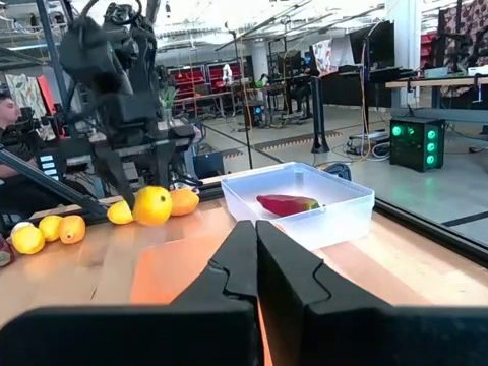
> Along the tool's pointing axis, how far past the tip is the lemon seen at (154,203)?
A: 7.4 cm
B: 14.9 cm
C: 59.9 cm
D: 29.9 cm
D: 29.9 cm
> My fingers vs the lemon seen at (154,203): how far apart, left to right?
A: 9.8 cm to the left
B: 9.8 cm to the right
A: 9.8 cm to the left
